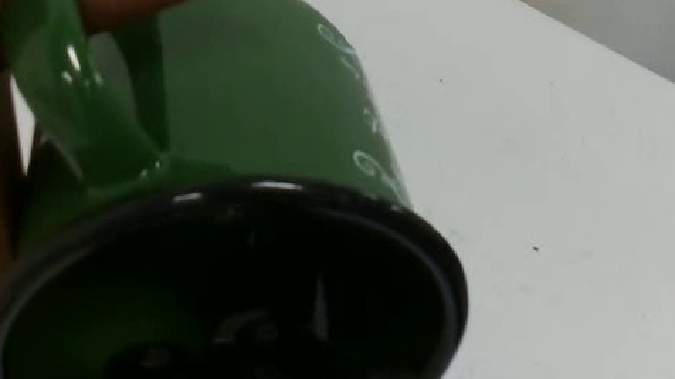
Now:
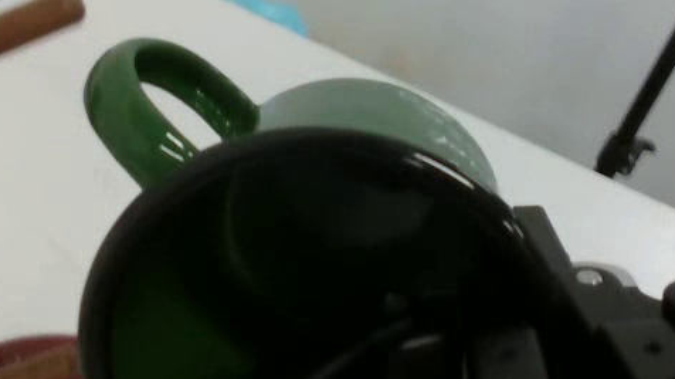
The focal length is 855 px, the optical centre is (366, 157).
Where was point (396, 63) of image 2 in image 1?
out of view
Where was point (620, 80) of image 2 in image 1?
out of view
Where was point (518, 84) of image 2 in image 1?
[655, 25]
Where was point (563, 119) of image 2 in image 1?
out of view
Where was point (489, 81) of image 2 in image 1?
[623, 20]
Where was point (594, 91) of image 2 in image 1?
out of view
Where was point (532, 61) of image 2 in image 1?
out of view
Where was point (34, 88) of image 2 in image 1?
hidden
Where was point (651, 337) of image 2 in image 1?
on the gripper
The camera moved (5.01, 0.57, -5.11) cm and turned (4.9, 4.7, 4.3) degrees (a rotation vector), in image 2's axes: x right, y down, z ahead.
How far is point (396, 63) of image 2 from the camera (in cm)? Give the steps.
Match in image 1: out of view, so can't triangulate
Estimated depth ≈ 114.8 cm
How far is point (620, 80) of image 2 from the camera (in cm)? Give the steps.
Match in image 1: out of view, so can't triangulate
Estimated depth ≈ 104.0 cm
